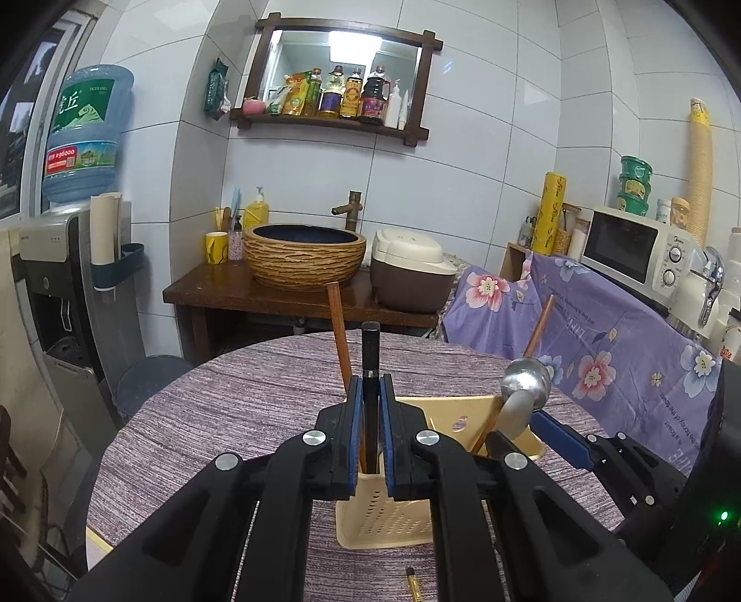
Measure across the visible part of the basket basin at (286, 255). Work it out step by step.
Physical size ≈ 33.1 cm
Edges: (245, 253), (361, 262)
Apparent size = √((361 − 245)² + (262 − 253)²) = 116 px
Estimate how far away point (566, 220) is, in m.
0.955
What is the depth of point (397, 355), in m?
0.539
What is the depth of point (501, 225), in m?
1.171
